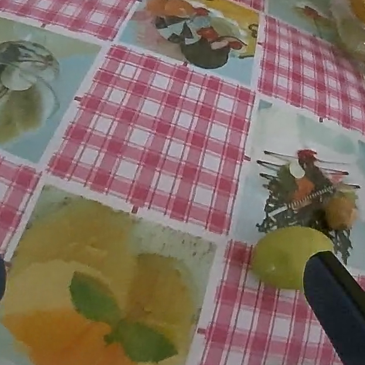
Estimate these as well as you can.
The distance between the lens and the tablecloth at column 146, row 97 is 25.7 cm.
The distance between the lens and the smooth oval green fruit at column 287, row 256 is 19.5 cm.
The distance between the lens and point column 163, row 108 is 25.6 cm.
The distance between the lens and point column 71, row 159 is 22.2 cm.
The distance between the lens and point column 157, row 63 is 27.1 cm.
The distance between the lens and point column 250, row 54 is 30.0 cm.
